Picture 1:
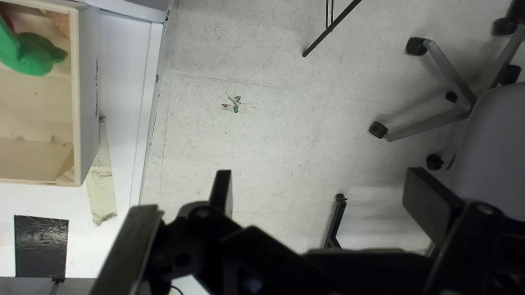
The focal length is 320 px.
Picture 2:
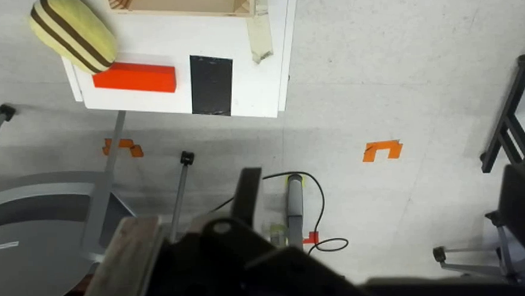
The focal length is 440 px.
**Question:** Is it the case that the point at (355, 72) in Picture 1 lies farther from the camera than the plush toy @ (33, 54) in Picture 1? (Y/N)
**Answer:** Y.

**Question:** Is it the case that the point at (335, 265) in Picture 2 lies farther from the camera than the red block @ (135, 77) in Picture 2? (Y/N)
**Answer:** Y.

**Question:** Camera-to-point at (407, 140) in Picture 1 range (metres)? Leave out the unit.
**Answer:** 1.385

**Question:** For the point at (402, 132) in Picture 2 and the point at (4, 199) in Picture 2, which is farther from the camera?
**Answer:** point at (402, 132) in Picture 2

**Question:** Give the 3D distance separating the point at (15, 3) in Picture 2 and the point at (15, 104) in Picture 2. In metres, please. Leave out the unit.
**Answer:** 0.403

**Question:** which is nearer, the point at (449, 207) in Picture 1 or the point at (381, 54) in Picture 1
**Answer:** point at (449, 207) in Picture 1

